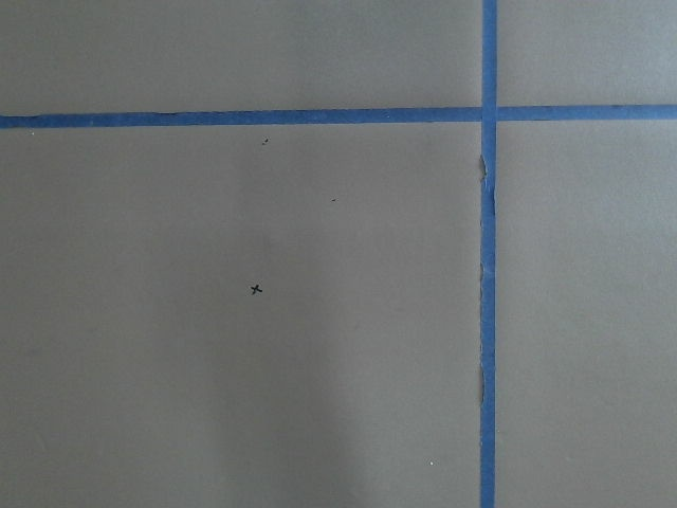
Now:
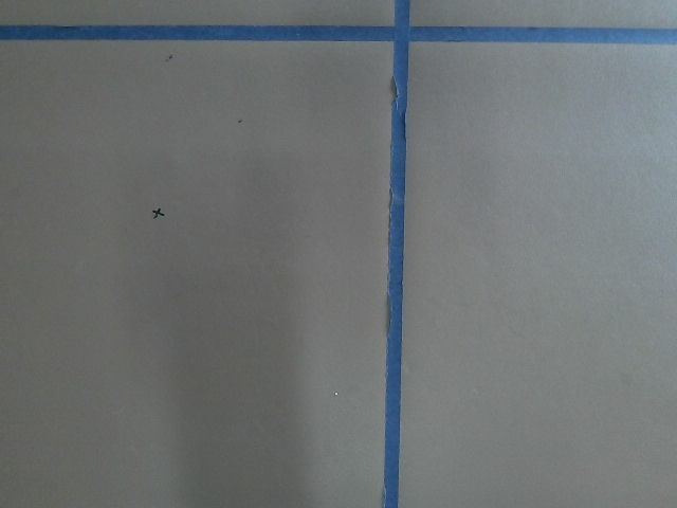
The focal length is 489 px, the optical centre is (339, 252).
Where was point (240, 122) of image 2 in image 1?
[334, 201]
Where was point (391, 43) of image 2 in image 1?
[479, 123]
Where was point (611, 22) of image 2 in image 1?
out of view
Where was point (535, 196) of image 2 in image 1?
[624, 268]
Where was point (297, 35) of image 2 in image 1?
[388, 117]
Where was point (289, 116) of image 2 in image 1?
[381, 195]
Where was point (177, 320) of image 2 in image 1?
[274, 392]
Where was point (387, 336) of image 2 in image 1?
[480, 406]
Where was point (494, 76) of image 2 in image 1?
[580, 153]
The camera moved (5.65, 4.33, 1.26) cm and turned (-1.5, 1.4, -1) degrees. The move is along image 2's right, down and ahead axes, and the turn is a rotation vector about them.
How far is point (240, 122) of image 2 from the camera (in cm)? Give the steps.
In image 1: (334, 201)
Lens distortion: small
Without the rotation = (334, 201) rotated by (1.5, -1.4, 1) degrees = (323, 188)
Parallax in x = 323 - 240 = 83 px
Pixels from centre = 323 - 339 = -16 px
Depth = (focal length * move right - pixels from centre * move ahead) / parallax = (489 * 5.65 - (-16) * 1.26) / 83 = (2762.85 - (-20.16)) / 83 = 2783.01 / 83 = 33.5 cm
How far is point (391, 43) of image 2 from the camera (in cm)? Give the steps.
In image 1: (479, 123)
Lens distortion: small
Without the rotation = (479, 123) rotated by (1.5, -1.4, 1) degrees = (469, 112)
Parallax in x = 469 - 391 = 78 px
Pixels from centre = 469 - 339 = 130 px
Depth = (focal length * move right - pixels from centre * move ahead) / parallax = (489 * 5.65 - 130 * 1.26) / 78 = (2762.85 - 163.8) / 78 = 2599.05 / 78 = 33.3 cm
